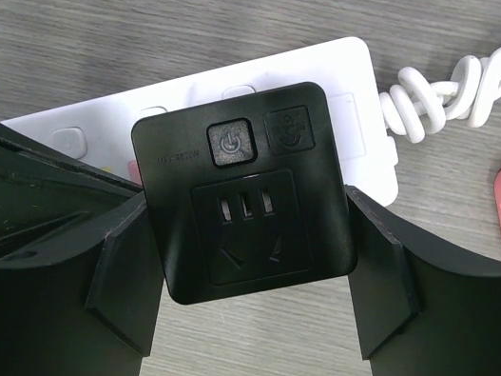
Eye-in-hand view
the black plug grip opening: 5.8 cm
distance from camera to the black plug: 10.8 cm
